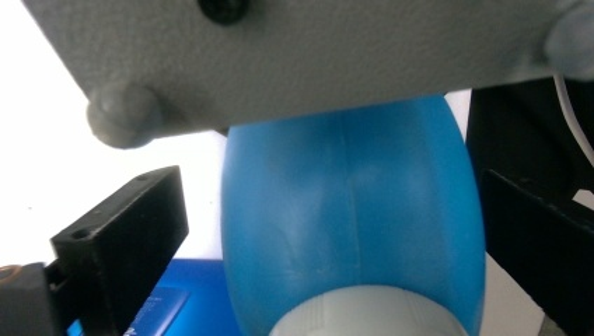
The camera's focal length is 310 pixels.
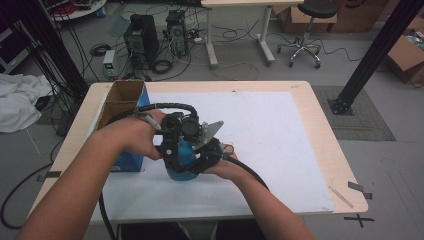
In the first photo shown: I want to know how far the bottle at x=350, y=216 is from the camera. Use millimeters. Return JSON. {"result_mm": 59}
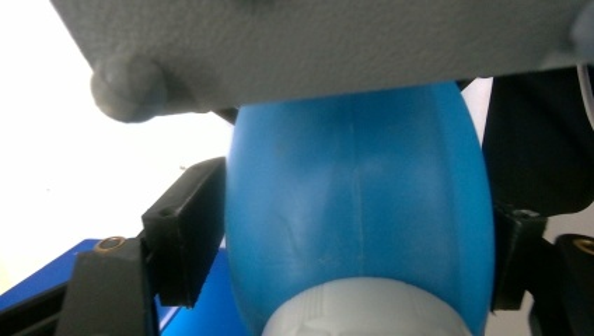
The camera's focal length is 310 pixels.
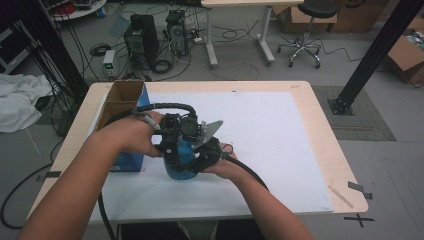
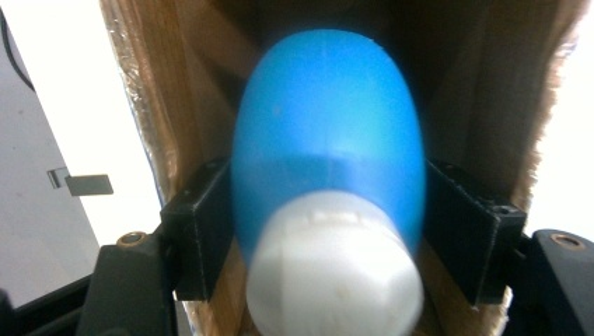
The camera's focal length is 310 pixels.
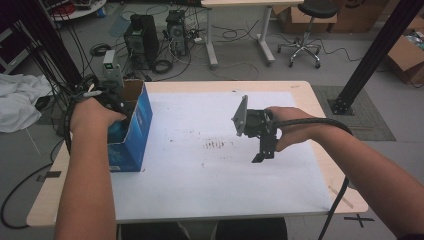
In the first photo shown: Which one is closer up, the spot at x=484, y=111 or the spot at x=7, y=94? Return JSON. {"result": "spot at x=7, y=94"}
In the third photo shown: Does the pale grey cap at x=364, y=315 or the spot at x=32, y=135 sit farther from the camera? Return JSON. {"result": "spot at x=32, y=135"}
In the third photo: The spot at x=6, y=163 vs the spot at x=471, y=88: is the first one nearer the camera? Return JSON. {"result": false}
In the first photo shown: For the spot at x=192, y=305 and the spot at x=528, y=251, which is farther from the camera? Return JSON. {"result": "spot at x=192, y=305"}
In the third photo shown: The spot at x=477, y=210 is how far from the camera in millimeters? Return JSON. {"result_mm": 60}
